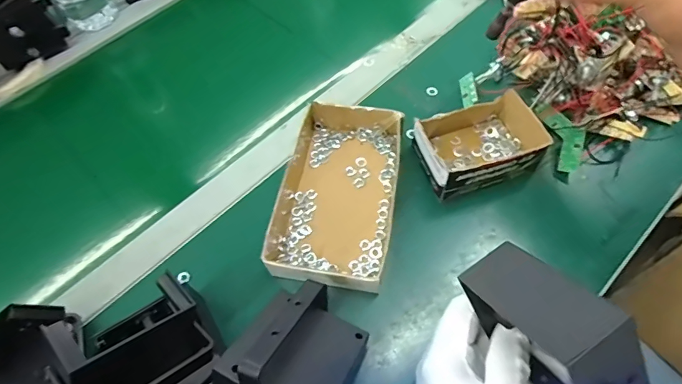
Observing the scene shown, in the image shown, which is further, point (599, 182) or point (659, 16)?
point (599, 182)

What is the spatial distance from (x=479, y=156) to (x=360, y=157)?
4.75 inches

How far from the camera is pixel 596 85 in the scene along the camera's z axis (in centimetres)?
40.5

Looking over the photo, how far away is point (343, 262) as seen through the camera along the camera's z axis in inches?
15.18

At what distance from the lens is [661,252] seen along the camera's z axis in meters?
0.435

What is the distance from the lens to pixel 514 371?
25.2cm

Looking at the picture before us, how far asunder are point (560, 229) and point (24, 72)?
0.659 metres

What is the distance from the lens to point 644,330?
486 millimetres

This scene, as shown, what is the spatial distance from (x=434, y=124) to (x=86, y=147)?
610 mm

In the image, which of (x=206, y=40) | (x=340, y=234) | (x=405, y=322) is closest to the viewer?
(x=405, y=322)

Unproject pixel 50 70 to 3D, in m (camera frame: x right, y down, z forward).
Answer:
(-0.379, -0.159, 0.556)

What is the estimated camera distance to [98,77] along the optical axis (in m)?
0.765

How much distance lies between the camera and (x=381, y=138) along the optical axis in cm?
44.8

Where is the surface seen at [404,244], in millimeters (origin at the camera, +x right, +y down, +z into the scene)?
(60, 50, 405)

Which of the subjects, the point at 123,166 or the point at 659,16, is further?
the point at 123,166

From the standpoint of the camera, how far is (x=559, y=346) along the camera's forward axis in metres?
0.208

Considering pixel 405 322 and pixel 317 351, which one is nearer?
pixel 317 351

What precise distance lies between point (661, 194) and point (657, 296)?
122 millimetres

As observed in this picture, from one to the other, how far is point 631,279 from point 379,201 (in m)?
0.301

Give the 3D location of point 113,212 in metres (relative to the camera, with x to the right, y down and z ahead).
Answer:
(-0.395, 0.036, 0.740)

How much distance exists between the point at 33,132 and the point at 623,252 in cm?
81.2

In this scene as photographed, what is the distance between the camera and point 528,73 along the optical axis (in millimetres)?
379

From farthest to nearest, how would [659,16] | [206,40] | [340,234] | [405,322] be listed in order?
1. [206,40]
2. [340,234]
3. [405,322]
4. [659,16]
